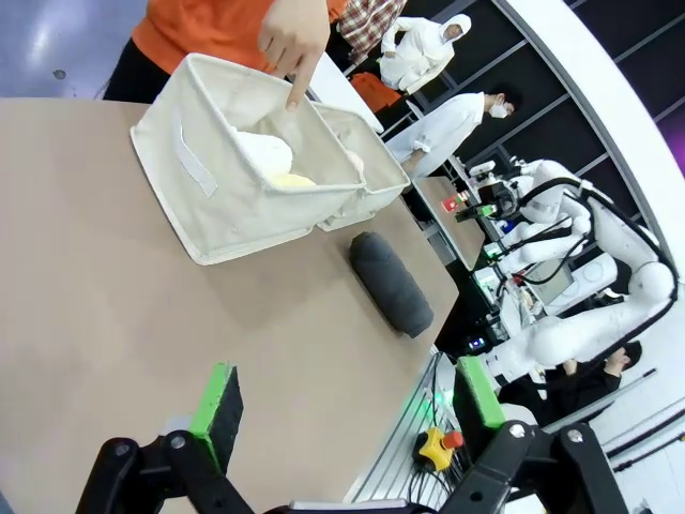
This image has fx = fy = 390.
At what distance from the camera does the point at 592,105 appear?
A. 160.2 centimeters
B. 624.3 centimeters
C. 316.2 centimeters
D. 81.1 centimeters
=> C.
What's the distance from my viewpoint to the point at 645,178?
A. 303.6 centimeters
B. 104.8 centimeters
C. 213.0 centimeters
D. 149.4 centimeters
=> A.
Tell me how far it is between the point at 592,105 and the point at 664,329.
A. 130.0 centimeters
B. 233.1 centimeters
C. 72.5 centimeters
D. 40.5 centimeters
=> B.
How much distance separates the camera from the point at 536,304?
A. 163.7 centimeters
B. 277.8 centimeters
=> B.
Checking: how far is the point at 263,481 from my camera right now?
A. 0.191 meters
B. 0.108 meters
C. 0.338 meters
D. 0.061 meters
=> C.
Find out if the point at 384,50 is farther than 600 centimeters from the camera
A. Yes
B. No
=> B.
